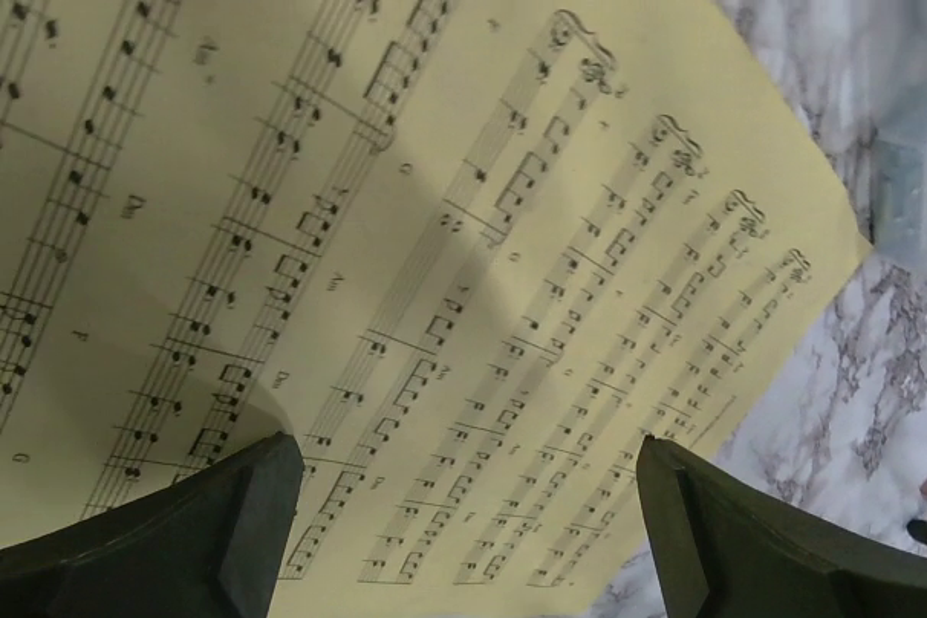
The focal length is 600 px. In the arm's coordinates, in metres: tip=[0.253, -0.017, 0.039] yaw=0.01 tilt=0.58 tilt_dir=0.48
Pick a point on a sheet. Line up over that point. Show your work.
Sheet: at (461, 243)
Spot straight below the gripper: (421, 392)
Gap right in the image ≈ 0.013 m
Gap up in the image ≈ 0.042 m
Image right, in the arm's axes = (cos(yaw), sin(yaw)) = (cos(0.01), sin(0.01)) = (1.000, 0.010)
Image up, in the arm's axes = (-sin(yaw), cos(yaw)) = (-0.010, 1.000)
Move = gap right × image right + gap up × image up = 0.013 × (1.000, 0.010) + 0.042 × (-0.010, 1.000) = (0.013, 0.042) m
New position = tip + move = (0.253, -0.017) + (0.013, 0.042) = (0.266, 0.025) m
Distance to move = √(0.013² + 0.042²) = 0.044 m
Lined up already (within 0.02 m)? 0.044 ≥ 0.02, so no
